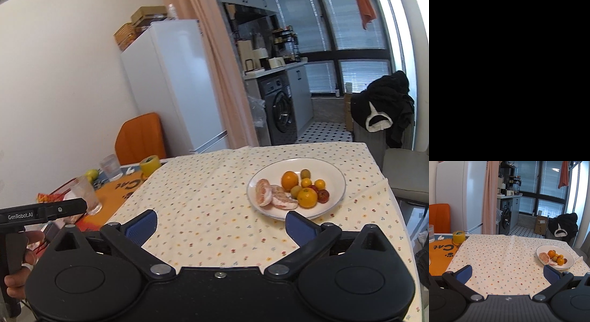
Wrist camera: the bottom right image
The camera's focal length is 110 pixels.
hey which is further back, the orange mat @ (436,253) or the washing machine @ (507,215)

the washing machine

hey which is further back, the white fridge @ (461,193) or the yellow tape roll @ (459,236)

the white fridge

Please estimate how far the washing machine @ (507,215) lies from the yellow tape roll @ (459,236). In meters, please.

~1.626 m

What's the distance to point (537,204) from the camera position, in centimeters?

~281.9 cm

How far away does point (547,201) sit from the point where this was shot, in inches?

~106.7 in

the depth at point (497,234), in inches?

~75.0 in

